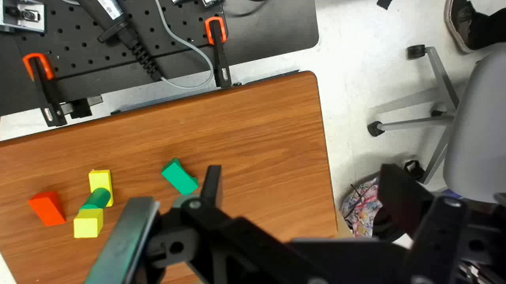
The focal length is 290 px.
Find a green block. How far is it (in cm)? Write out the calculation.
Location: (185, 182)
Edge pixels: (167, 164), (193, 191)
Size in the image = sqrt((193 - 167)^2 + (191 - 164)^2) = 37 px
Actual size ≈ 6.2 cm
Distance from the camera = focal length * actual size / size in the image = 290 * 6.2 / 37 = 48.6 cm
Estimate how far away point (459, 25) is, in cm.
124.5
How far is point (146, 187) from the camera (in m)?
0.499
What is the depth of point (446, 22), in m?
1.277
